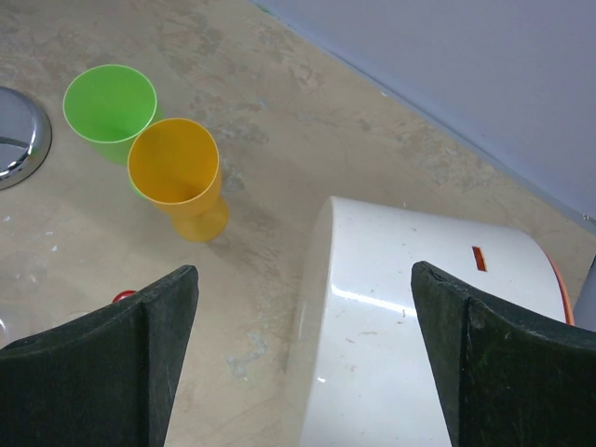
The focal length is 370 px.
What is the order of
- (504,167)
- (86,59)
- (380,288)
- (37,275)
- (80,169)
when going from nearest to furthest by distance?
1. (380,288)
2. (37,275)
3. (80,169)
4. (86,59)
5. (504,167)

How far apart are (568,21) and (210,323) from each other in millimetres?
532

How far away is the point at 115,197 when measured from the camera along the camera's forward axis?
48.0cm

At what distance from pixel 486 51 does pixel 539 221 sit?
267 millimetres

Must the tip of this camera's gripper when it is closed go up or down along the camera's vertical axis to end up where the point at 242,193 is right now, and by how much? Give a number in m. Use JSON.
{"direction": "up", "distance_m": 0.064}

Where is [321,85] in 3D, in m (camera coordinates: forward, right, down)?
(0.570, 0.027, -0.224)

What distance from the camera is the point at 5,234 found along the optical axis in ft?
1.477

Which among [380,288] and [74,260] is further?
[74,260]

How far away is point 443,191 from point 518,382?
50.8 cm

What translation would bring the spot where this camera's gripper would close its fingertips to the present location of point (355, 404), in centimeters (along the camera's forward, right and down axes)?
(7.3, 3.2, 9.2)

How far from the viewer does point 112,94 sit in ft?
1.206

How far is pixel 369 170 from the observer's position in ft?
1.772

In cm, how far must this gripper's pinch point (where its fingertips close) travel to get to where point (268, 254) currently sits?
34.1

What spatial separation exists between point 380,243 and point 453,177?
35.9 centimetres

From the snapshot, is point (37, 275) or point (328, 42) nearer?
point (37, 275)

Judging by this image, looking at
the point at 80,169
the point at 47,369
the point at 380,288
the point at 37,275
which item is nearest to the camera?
the point at 47,369

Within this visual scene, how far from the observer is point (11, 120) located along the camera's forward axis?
47.0 cm

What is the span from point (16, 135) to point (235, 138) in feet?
0.916

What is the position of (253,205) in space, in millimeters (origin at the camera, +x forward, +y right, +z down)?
(503, -69, -32)

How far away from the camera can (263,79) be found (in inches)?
22.00

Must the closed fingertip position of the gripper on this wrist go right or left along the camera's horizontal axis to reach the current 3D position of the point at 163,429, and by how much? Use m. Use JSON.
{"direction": "left", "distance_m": 0.044}

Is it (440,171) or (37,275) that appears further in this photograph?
(440,171)

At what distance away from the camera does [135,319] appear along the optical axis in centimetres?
9.7

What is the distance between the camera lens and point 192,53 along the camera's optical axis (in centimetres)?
55.5

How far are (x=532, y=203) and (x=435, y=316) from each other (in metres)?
0.543

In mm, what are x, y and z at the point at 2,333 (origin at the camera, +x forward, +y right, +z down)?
(420, -351, 123)

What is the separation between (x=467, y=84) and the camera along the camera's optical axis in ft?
1.701
